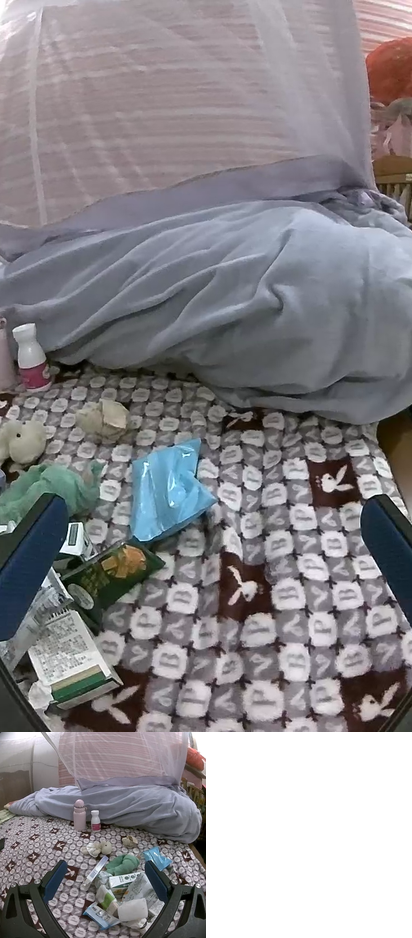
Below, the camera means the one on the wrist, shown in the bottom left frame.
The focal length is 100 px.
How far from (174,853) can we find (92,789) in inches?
22.03

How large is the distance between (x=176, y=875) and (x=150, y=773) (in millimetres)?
565

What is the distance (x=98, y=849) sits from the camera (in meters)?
0.370

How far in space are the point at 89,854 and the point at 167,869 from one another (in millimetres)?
308

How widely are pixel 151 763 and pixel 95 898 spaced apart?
2.286 ft

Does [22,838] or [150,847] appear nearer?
[150,847]

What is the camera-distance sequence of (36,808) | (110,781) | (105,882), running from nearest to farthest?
(105,882) → (110,781) → (36,808)

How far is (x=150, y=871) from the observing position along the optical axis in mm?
91

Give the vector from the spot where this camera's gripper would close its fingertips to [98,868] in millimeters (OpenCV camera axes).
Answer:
(-16, 62, 140)

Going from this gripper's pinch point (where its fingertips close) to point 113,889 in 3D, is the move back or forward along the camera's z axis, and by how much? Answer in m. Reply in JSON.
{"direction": "forward", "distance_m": 0.088}

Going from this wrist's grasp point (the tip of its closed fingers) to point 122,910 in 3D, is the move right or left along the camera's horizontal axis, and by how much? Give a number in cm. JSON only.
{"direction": "right", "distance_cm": 3.4}

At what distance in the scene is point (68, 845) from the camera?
416 mm

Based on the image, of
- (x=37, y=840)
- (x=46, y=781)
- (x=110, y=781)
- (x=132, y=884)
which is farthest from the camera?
(x=46, y=781)

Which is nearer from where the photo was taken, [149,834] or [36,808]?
[149,834]

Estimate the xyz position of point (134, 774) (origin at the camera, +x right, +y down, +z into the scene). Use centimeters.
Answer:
(18.4, -35.8, 48.0)

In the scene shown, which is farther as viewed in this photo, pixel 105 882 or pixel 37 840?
pixel 37 840

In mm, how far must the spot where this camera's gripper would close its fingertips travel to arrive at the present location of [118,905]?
124

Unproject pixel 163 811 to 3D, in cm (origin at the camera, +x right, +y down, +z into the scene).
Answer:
(26.5, -10.6, 35.9)

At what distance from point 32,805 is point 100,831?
0.703 metres

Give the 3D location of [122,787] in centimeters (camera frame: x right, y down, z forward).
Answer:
(10.4, -26.5, 49.0)

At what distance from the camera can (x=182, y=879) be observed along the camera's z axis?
23.0cm

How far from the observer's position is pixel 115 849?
407 millimetres

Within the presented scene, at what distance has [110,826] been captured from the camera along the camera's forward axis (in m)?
0.555

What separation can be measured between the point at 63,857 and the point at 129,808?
354mm

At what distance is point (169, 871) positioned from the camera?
271mm

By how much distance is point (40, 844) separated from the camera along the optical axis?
0.406m

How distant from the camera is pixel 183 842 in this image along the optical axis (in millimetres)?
360
